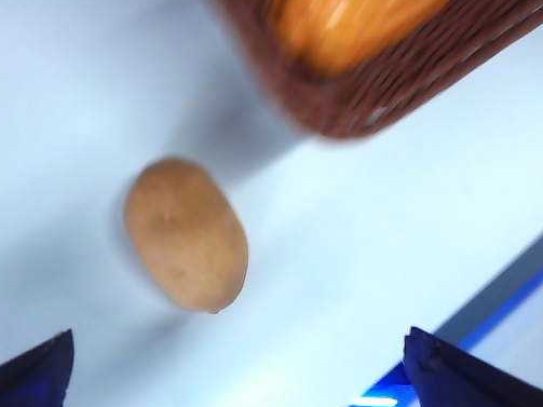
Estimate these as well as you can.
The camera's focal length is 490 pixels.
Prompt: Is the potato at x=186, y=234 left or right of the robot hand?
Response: It's left for the potato at x=186, y=234.

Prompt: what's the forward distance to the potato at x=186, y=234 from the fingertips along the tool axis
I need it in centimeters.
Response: 12.2 centimeters in the pointing direction.

